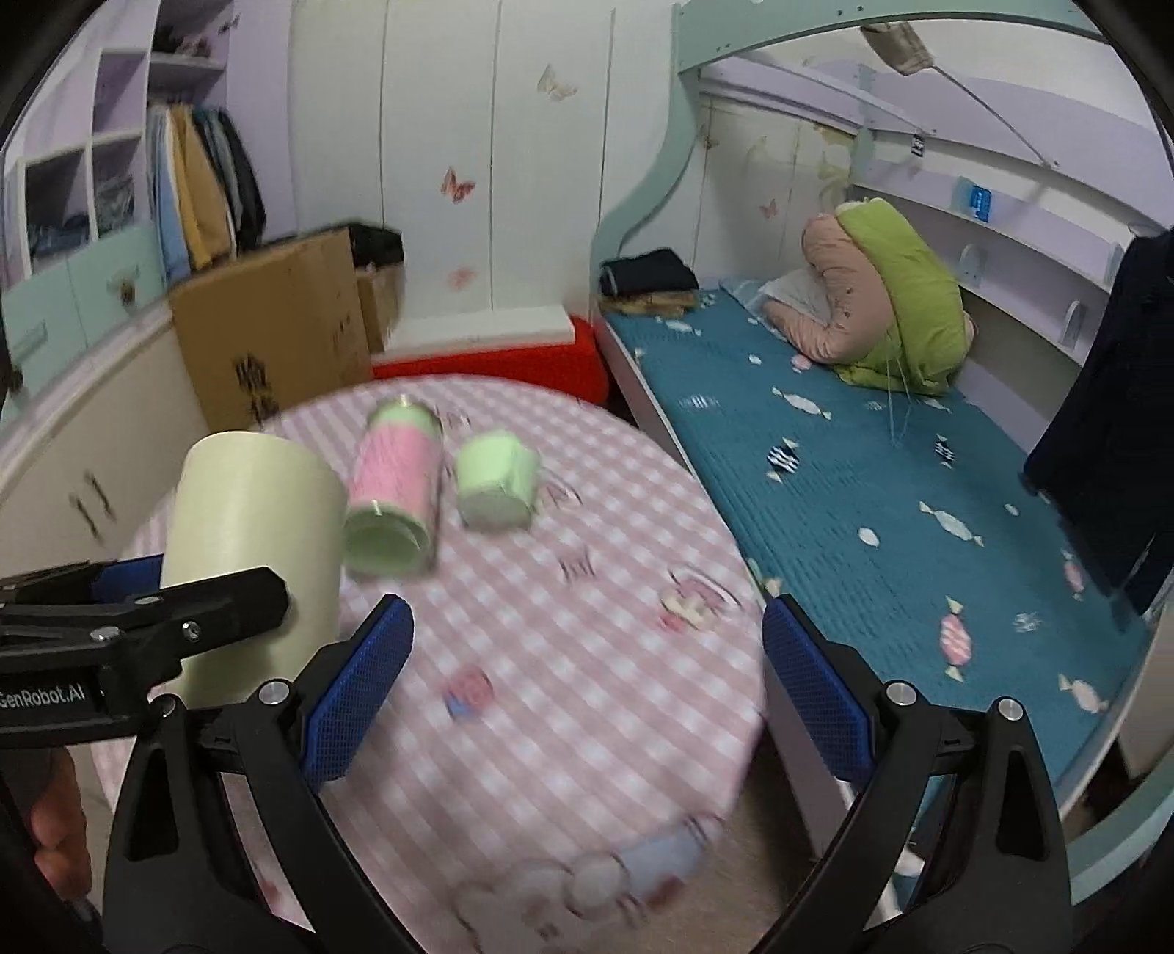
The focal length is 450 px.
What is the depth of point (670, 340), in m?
1.297
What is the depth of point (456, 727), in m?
0.205
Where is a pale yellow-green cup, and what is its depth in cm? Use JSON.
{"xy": [495, 465], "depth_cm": 29.1}
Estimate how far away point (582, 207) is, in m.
1.439
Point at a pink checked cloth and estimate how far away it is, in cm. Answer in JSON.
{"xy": [548, 770], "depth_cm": 18.9}
